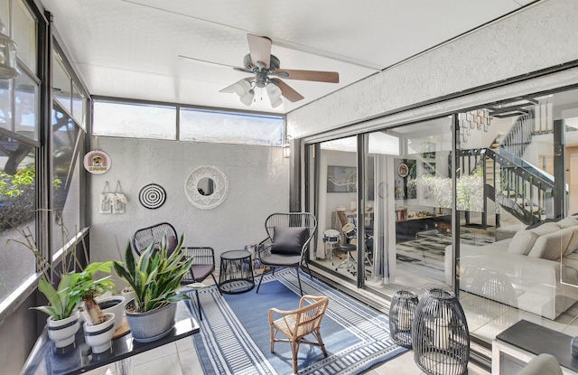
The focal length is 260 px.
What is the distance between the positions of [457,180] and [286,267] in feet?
6.85

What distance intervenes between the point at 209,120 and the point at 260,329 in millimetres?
3120

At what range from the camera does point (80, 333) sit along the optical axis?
4.41ft

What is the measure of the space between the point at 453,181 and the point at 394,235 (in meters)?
1.09

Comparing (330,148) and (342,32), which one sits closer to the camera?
(342,32)

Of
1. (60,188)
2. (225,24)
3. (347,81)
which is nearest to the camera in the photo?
(225,24)

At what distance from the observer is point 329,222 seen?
175 inches

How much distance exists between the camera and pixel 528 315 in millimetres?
1930

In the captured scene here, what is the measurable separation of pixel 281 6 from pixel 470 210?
7.18ft

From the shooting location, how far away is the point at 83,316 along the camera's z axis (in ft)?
4.36

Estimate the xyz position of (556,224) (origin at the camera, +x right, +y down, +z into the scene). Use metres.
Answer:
(1.82, 0.25, 1.76)

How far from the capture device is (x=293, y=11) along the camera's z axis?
1.80 m

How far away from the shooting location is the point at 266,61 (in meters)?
2.00

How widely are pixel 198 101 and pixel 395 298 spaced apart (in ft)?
11.8

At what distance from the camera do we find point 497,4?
1.69m

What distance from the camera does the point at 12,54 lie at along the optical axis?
1013 mm

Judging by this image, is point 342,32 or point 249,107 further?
point 249,107

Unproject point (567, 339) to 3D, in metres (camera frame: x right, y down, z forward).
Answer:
(1.60, 0.87, 1.50)

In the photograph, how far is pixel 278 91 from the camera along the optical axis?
2.20m

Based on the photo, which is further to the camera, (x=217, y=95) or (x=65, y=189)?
(x=217, y=95)

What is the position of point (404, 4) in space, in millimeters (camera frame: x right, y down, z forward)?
(765, -1218, 1728)

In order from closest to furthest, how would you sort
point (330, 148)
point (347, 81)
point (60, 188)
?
point (60, 188)
point (347, 81)
point (330, 148)

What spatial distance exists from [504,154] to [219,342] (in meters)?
2.85
